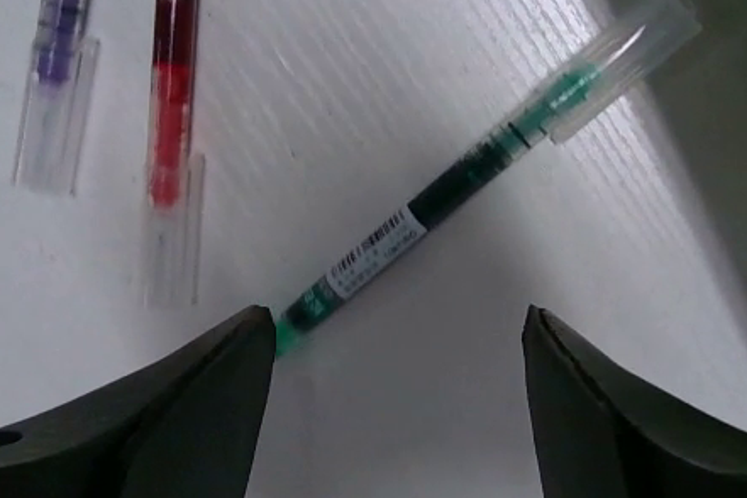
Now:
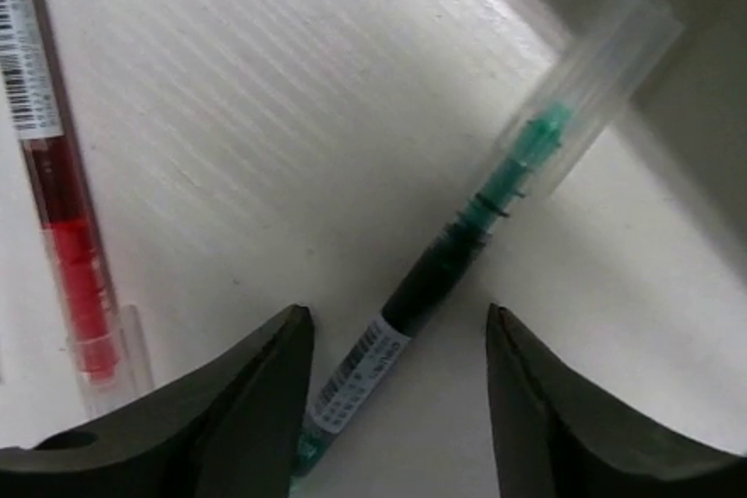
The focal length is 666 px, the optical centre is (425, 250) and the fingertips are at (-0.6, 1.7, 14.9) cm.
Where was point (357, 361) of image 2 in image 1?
[377, 239]
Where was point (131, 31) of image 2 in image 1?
out of view
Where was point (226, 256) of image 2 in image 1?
[290, 130]
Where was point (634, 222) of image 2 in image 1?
[628, 181]
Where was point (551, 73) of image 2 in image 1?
[589, 43]
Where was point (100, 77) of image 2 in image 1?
out of view
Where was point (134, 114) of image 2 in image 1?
out of view
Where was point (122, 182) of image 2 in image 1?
[224, 47]
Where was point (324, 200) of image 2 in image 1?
[383, 102]
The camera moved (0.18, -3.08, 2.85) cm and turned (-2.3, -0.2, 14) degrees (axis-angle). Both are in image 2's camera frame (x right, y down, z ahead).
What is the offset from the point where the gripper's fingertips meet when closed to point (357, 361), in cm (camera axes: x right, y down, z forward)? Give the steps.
Match in image 1: (377, 239)
Lens distortion: small
Without the rotation = (377, 239) rotated by (2.3, 0.2, -14) degrees = (375, 224)
Disparity in y = 224 - 361 = -137 px
Pixels from centre = 224 - 250 = -26 px
Depth = (focal length · move down - pixels from centre · move ahead) / disparity = (666 · (-3.08) - (-26) · 2.85) / (-137) = (-2051.28 - (-74.1)) / (-137) = -1977.18 / (-137) = 14.4 cm
Right of the camera = (x - centre x) · depth / focal length = (357 - 425) · 14.4 / 666 = -1.5 cm
Down from the camera = (y - centre y) · depth / focal length = (361 - 250) · 14.4 / 666 = 2.4 cm
Offset = (right, down, depth) - fingertips = (-1.5, 2.4, 14.4) - (-0.6, 1.7, 14.9) = (-0.9, 0.7, -0.5) cm
Between the fingers? yes
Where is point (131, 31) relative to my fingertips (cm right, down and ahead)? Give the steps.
Match in image 1: out of view, so can't triangulate
Depth ≈ 13.4 cm
Right of the camera = (x - centre x) · depth / focal length = (131 - 425) · 13.4 / 666 = -5.9 cm
Down from the camera = (y - centre y) · depth / focal length = (31 - 250) · 13.4 / 666 = -4.4 cm
Offset = (right, down, depth) - fingertips = (-5.9, -4.4, 13.4) - (-0.6, 1.7, 14.9) = (-5.3, -6.1, -1.5) cm
Between the fingers? no
